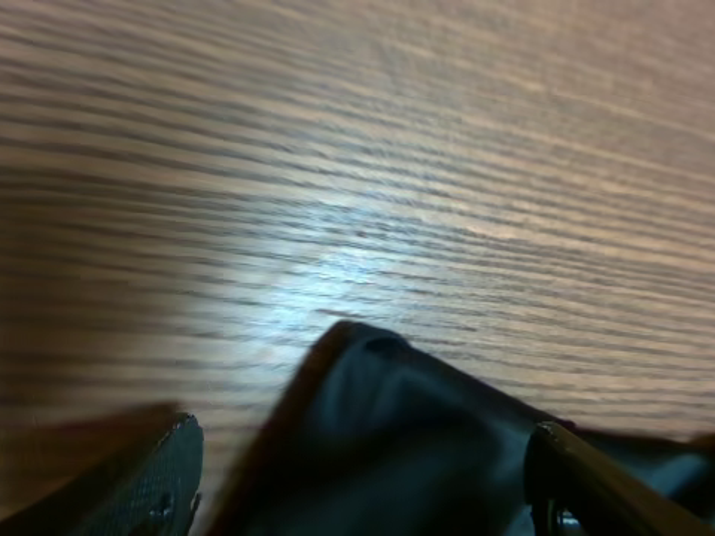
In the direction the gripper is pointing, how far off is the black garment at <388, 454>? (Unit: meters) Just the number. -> 0.012
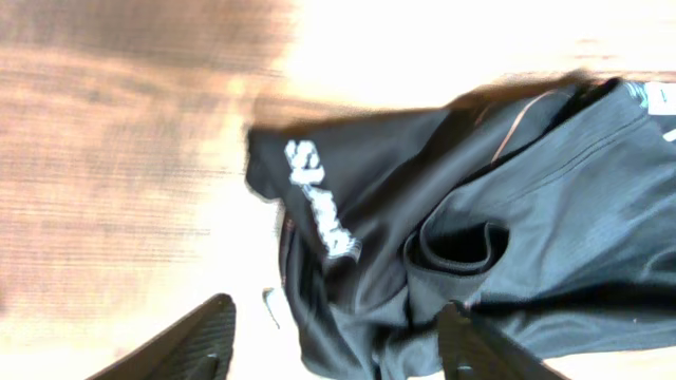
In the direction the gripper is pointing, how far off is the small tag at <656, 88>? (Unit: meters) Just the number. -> 0.070
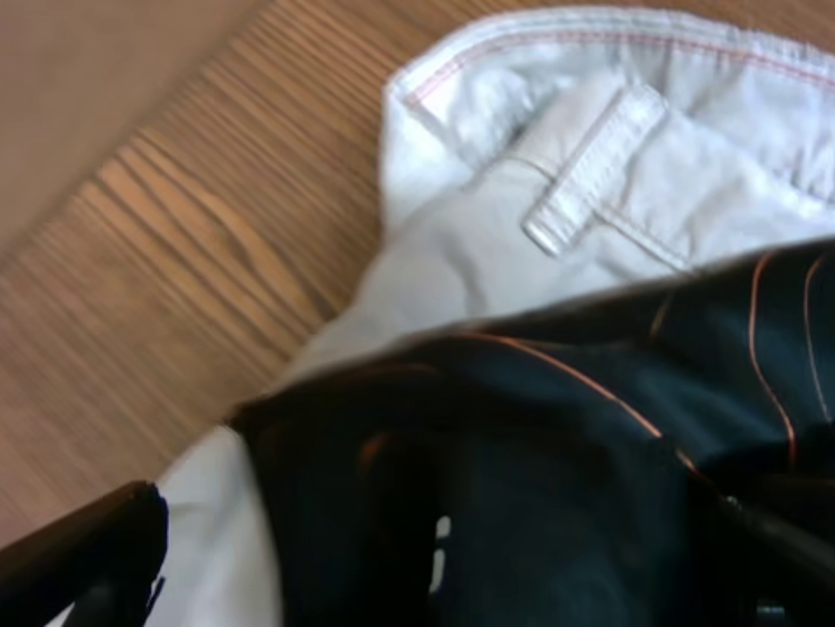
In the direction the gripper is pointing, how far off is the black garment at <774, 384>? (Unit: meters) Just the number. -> 0.033
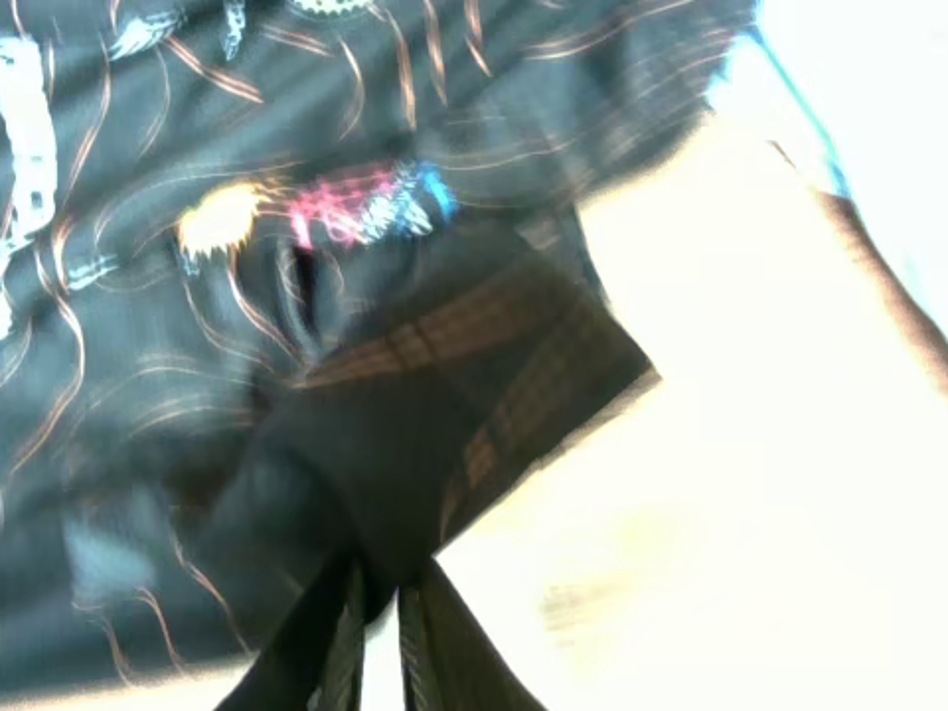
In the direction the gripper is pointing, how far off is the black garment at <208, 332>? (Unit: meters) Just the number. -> 0.110
